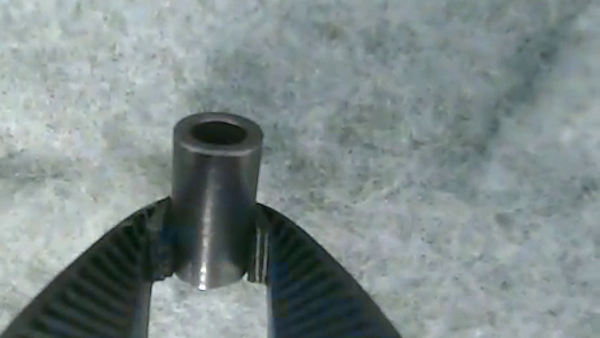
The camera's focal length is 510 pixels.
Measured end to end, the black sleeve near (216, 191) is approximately 1.6 in.
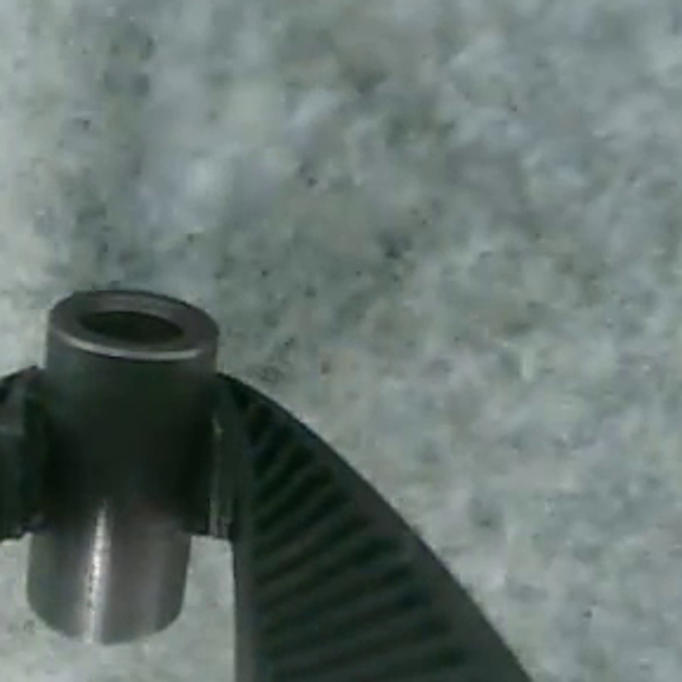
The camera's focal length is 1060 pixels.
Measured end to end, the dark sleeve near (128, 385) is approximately 1.5 in.
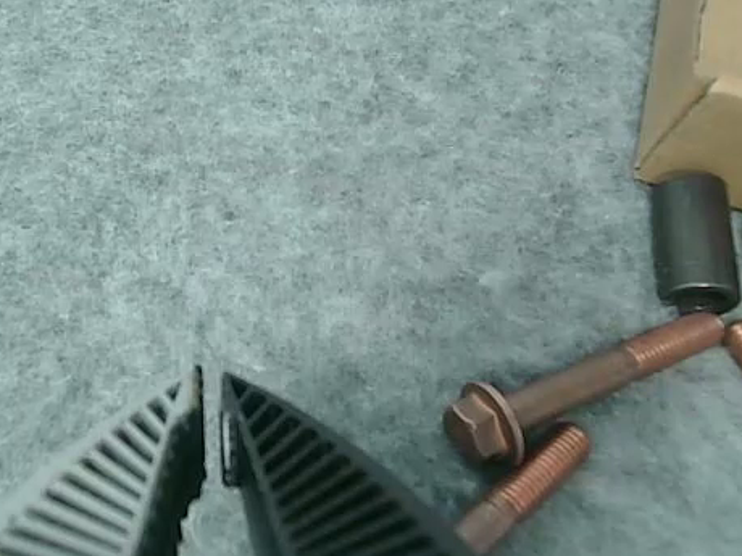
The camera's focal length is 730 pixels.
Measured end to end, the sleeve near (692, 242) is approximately 1.4 in.
